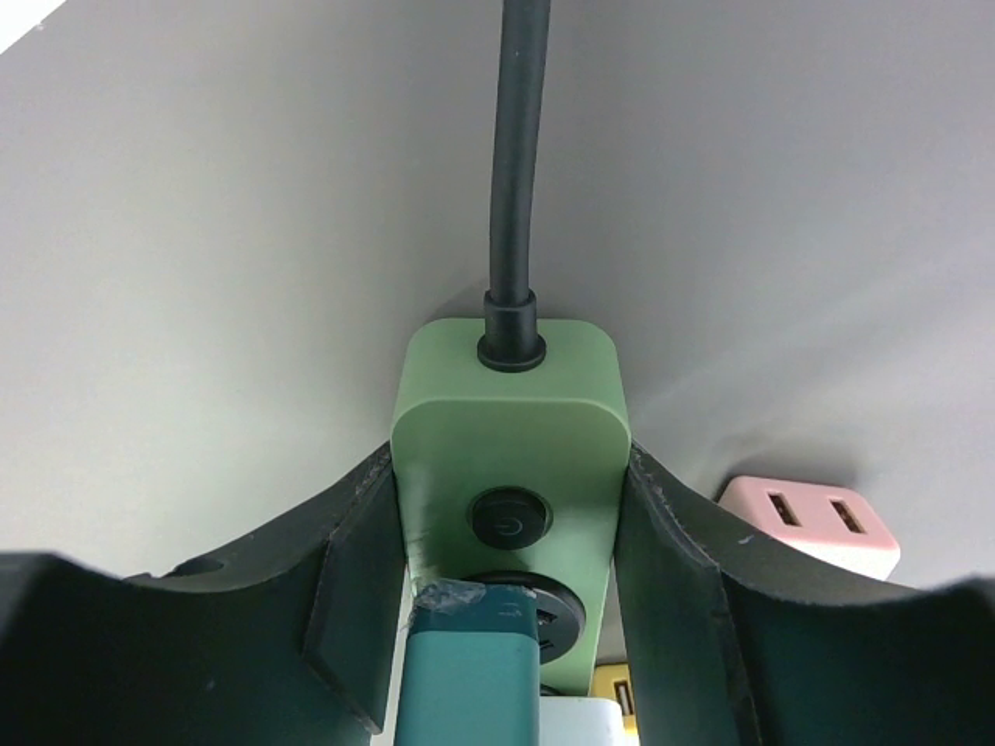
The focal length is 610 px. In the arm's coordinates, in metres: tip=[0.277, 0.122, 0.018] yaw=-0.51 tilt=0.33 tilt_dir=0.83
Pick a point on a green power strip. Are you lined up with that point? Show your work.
Green power strip: pixel (544, 431)
Where the gripper would land: (509, 452)
Error right in the picture ≈ 0.005 m
Error up in the picture ≈ 0.027 m
Picture right, in the arm's axes = (cos(yaw), sin(yaw)) = (cos(-0.51), sin(-0.51)) = (0.873, -0.488)
Picture up, in the arm's axes = (-sin(yaw), cos(yaw)) = (0.488, 0.873)
Move = error right · picture right + error up · picture up = 0.005 · (0.873, -0.488) + 0.027 · (0.488, 0.873) = (0.018, 0.021) m
Goal = tip + move = (0.277, 0.122) + (0.018, 0.021) = (0.295, 0.143) m
Length of the move = √(0.018² + 0.021²) = 0.028 m
Lined up (within 0.02 m)? 0.028 ≥ 0.02, so no
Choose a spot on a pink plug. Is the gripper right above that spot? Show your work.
Pink plug: pixel (830, 524)
Where the gripper would land: (509, 452)
Error right in the picture ≈ 0.081 m
Error up in the picture ≈ -0.019 m
Picture right, in the arm's axes = (cos(yaw), sin(yaw)) = (cos(-0.51), sin(-0.51)) = (0.873, -0.488)
Picture up, in the arm's axes = (-sin(yaw), cos(yaw)) = (0.488, 0.873)
Move = error right · picture right + error up · picture up = 0.081 · (0.873, -0.488) + (-0.019) · (0.488, 0.873) = (0.061, -0.056) m
Goal = tip + move = (0.277, 0.122) + (0.061, -0.056) = (0.338, 0.066) m
Length of the move = √(0.061² + (-0.056)²) = 0.083 m
Lined up (within 0.02 m)? 0.083 ≥ 0.02, so no
